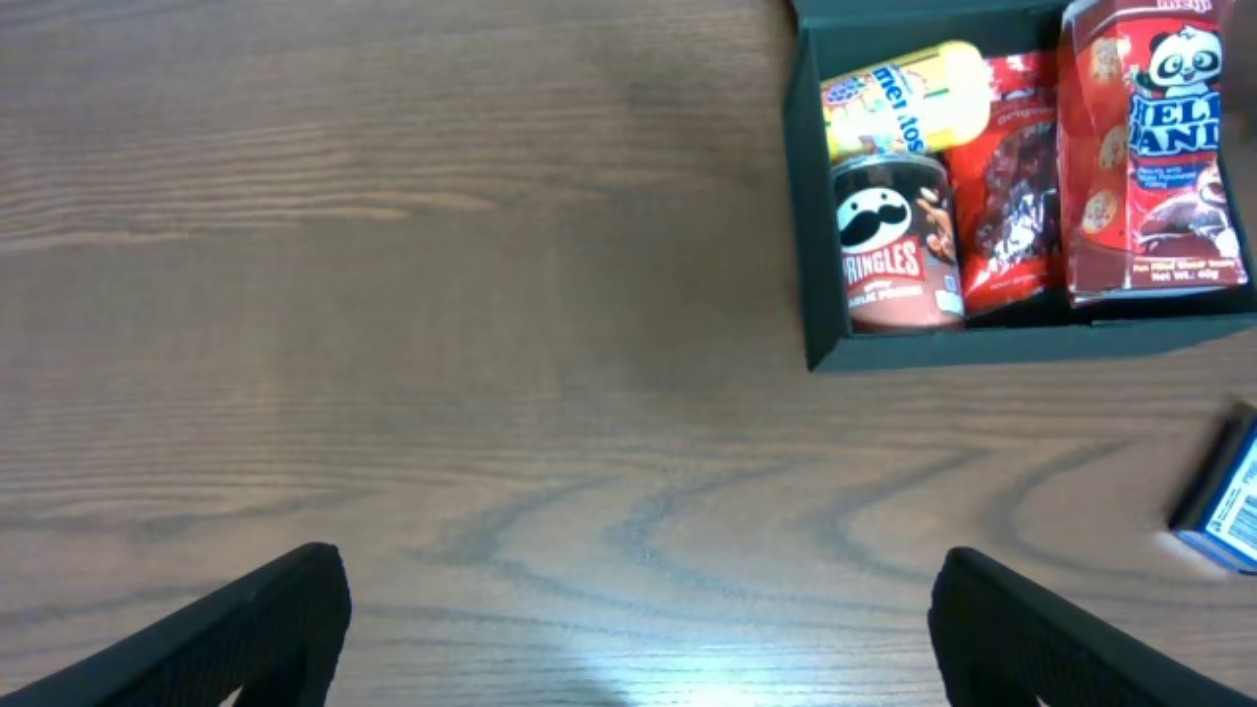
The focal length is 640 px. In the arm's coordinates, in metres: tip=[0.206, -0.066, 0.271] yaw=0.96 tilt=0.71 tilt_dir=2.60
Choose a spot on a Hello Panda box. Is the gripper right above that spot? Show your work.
Hello Panda box: at (1159, 158)
Going straight down, the gripper lands at: (659, 535)
Error right in the image ~ 0.230 m
Error up in the image ~ 0.171 m
Image right, in the arm's axes = (cos(yaw), sin(yaw)) = (cos(0.96), sin(0.96)) = (0.574, 0.819)
Image up, in the arm's axes = (-sin(yaw), cos(yaw)) = (-0.819, 0.574)
Move = error right * image right + error up * image up = 0.230 * (0.574, 0.819) + 0.171 * (-0.819, 0.574) = (-0.008, 0.287) m
New position = tip + move = (0.206, -0.066) + (-0.008, 0.287) = (0.198, 0.221) m
Length of the move = sqrt((-0.008)**2 + 0.287**2) = 0.287 m
Lined up (within 0.02 m)? 0.287 >= 0.02, so no
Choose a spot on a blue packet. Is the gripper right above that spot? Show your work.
Blue packet: at (1228, 491)
Going straight down, the gripper lands at: (659, 535)
Error right in the image ~ 0.297 m
Error up in the image ~ 0.026 m
Image right, in the arm's axes = (cos(yaw), sin(yaw)) = (cos(0.96), sin(0.96)) = (0.574, 0.819)
Image up, in the arm's axes = (-sin(yaw), cos(yaw)) = (-0.819, 0.574)
Move = error right * image right + error up * image up = 0.297 * (0.574, 0.819) + 0.026 * (-0.819, 0.574) = (0.149, 0.258) m
New position = tip + move = (0.206, -0.066) + (0.149, 0.258) = (0.355, 0.192) m
Length of the move = sqrt(0.149**2 + 0.258**2) = 0.298 m
Lined up (within 0.02 m)? 0.298 >= 0.02, so no
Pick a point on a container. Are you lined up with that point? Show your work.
Container: at (816, 236)
Going straight down, the gripper lands at: (659, 535)
Error right in the image ~ 0.088 m
Error up in the image ~ 0.163 m
Image right, in the arm's axes = (cos(yaw), sin(yaw)) = (cos(0.96), sin(0.96)) = (0.574, 0.819)
Image up, in the arm's axes = (-sin(yaw), cos(yaw)) = (-0.819, 0.574)
Move = error right * image right + error up * image up = 0.088 * (0.574, 0.819) + 0.163 * (-0.819, 0.574) = (-0.083, 0.166) m
New position = tip + move = (0.206, -0.066) + (-0.083, 0.166) = (0.123, 0.100) m
Length of the move = sqrt((-0.083)**2 + 0.166**2) = 0.186 m
Lined up (within 0.02 m)? 0.186 >= 0.02, so no
